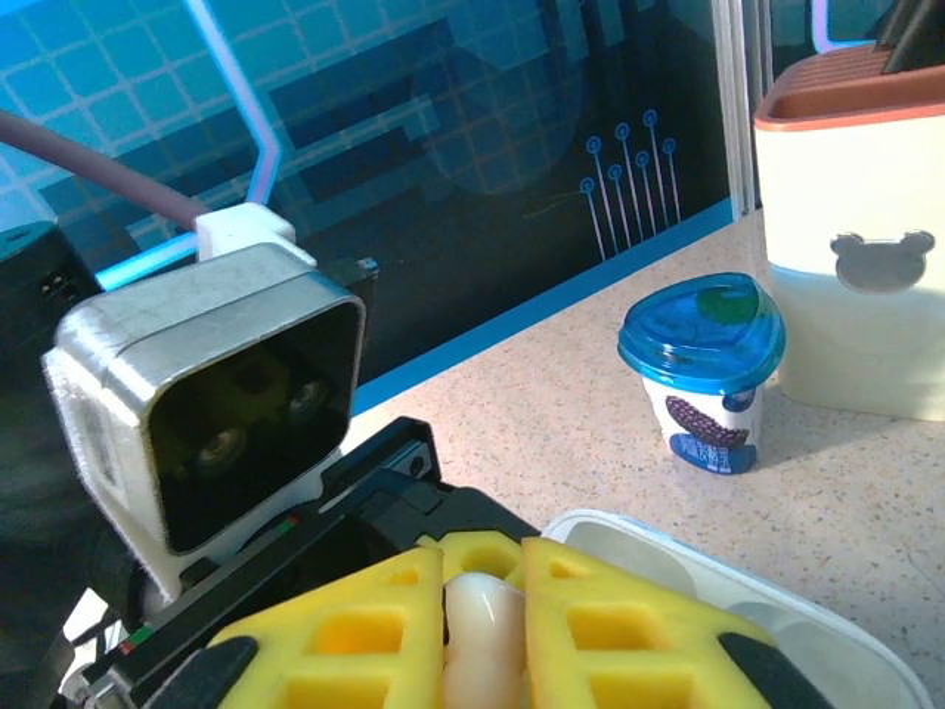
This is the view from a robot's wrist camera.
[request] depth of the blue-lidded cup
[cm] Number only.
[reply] 34.6
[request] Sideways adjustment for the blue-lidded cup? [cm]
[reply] 13.5 to the right
